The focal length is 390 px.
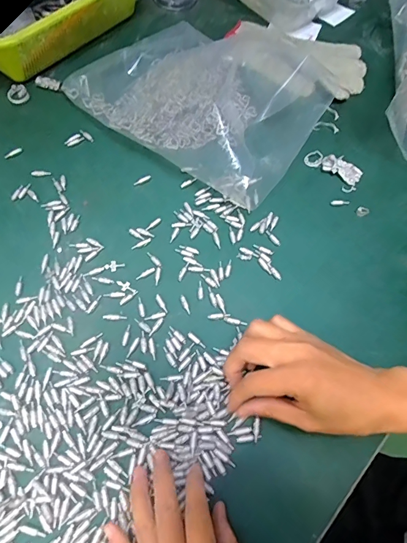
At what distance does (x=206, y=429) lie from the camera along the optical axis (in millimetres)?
312

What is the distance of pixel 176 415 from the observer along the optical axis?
0.317 metres

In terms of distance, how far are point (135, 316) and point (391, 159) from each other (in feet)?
1.123

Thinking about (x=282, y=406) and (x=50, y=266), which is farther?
(x=50, y=266)

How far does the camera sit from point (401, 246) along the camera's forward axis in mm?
397

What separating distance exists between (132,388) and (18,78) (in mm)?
424

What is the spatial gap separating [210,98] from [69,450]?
0.402 m

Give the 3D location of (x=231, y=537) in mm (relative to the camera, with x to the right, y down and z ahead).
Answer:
(19, 179, 264)

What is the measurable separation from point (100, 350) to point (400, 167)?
385 mm

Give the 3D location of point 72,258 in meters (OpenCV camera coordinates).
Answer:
(-0.129, -0.012, 0.384)

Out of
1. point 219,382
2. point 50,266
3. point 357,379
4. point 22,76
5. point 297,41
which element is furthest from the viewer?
point 297,41

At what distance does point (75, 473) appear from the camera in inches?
11.66

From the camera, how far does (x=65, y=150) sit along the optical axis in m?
0.454

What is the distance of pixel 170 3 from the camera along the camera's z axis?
615 millimetres

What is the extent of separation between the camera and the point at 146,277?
37.8cm

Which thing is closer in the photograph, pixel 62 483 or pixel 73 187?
pixel 62 483

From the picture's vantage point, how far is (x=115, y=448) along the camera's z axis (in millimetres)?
305

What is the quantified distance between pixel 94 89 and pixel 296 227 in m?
0.308

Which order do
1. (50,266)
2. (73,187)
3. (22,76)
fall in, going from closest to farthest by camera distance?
(50,266), (73,187), (22,76)

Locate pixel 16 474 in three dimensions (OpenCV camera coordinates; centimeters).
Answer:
(-14.1, 15.3, 29.5)

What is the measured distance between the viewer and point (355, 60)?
1.784 feet

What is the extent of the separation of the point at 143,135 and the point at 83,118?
0.266ft

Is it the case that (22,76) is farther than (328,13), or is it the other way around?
(328,13)
